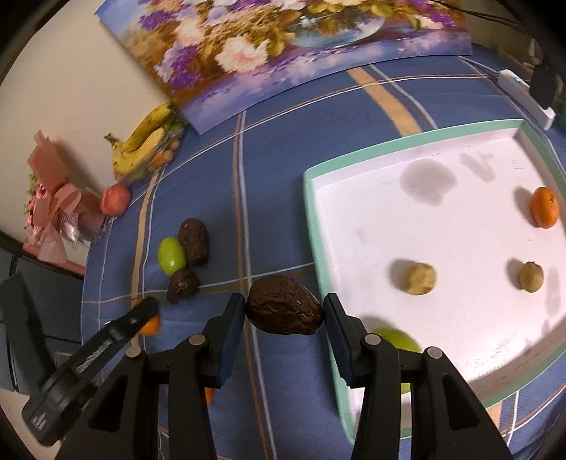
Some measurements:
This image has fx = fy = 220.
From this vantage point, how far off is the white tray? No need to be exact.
Approx. 6 in.
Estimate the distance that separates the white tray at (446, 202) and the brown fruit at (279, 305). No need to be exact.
Approx. 7 in.
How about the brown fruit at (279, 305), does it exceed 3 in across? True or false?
False.
